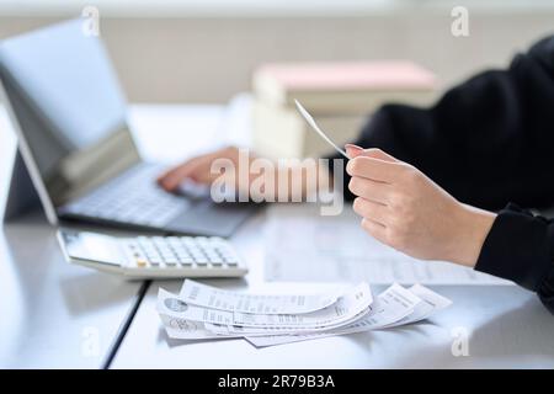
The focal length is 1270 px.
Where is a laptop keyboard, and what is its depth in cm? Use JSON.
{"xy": [131, 200], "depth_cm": 123.8}
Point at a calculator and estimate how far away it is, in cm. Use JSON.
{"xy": [152, 255], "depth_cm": 106.7}
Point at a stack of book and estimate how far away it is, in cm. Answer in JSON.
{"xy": [329, 101], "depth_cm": 159.9}
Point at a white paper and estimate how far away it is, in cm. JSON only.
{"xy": [346, 254], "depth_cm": 112.6}
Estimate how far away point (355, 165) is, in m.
0.983
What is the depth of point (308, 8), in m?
2.182
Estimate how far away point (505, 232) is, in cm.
100.2
